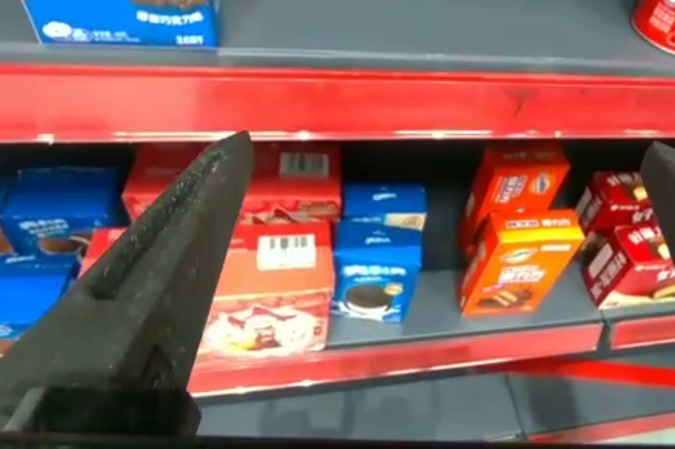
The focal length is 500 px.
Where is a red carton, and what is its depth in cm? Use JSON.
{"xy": [522, 171], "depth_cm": 62.0}
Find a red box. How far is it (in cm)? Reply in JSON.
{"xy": [631, 274], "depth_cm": 64.4}
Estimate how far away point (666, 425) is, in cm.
105.0
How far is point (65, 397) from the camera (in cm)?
6.6
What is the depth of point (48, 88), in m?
0.276
